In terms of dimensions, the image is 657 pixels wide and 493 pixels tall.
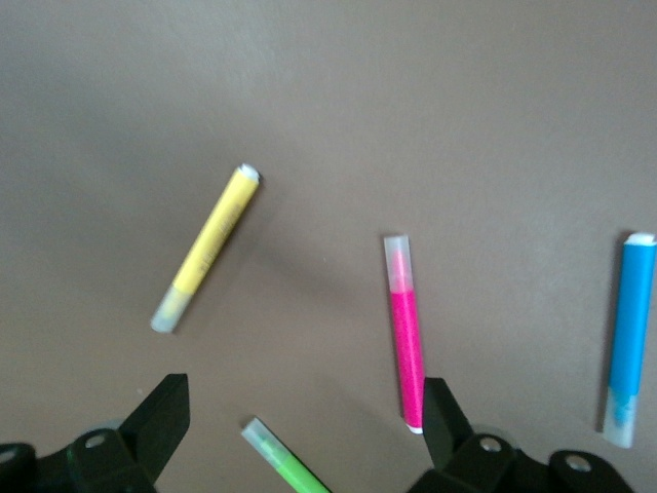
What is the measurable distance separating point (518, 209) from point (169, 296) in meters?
0.24

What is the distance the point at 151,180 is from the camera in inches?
10.98

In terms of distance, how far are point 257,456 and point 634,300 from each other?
27.2 cm

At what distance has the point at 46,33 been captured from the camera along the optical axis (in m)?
0.28

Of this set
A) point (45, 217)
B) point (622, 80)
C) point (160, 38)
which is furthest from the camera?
point (45, 217)

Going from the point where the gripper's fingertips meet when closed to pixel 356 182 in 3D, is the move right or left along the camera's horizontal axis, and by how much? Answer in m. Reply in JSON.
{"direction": "right", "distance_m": 0.027}

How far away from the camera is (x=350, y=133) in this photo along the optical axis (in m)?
0.26

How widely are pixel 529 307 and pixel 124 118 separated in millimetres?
301

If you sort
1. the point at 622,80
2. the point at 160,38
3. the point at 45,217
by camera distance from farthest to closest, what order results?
the point at 45,217
the point at 160,38
the point at 622,80

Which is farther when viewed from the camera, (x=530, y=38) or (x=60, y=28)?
(x=60, y=28)

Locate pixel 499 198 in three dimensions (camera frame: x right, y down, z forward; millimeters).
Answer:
(105, -33, 248)

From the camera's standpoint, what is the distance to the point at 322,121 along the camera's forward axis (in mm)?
258

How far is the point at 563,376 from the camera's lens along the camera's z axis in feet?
0.84

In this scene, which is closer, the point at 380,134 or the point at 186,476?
the point at 380,134

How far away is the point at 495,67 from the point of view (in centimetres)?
24.0

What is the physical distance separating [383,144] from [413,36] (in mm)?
67

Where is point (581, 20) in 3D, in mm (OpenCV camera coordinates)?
(146, -135, 230)

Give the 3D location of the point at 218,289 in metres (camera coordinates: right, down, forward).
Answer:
(-0.080, 0.027, 0.281)

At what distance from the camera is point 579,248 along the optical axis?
0.803 feet

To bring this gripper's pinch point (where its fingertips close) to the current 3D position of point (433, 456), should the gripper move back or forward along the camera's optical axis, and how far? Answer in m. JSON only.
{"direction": "back", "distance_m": 0.029}

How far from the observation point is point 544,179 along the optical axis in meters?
0.24

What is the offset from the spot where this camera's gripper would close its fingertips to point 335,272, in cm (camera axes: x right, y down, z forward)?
(1.3, -4.8, 10.4)

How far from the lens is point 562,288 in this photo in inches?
9.81

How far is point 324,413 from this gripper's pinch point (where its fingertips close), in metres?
0.13

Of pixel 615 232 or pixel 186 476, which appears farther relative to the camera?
pixel 186 476

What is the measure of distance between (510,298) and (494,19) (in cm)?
17.1

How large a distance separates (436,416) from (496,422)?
0.542 ft
